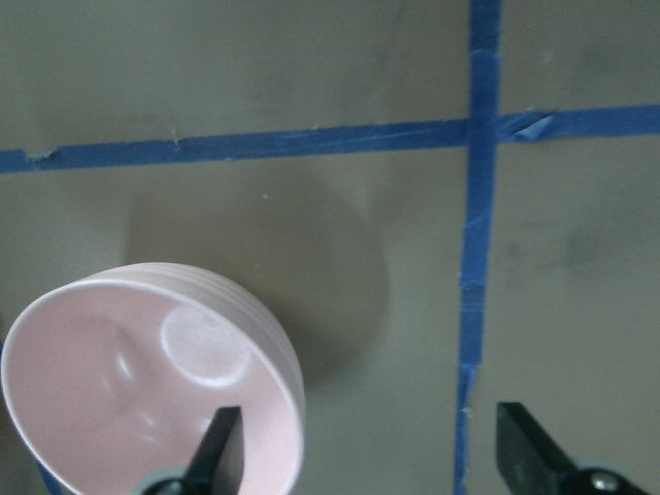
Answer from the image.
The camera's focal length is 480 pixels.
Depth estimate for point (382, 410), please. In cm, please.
22.7 cm
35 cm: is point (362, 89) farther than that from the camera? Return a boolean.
false
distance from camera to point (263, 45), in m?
0.171 m
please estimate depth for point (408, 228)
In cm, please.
18.9 cm
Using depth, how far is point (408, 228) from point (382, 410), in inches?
3.7 in
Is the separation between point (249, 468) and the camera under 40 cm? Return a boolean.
true
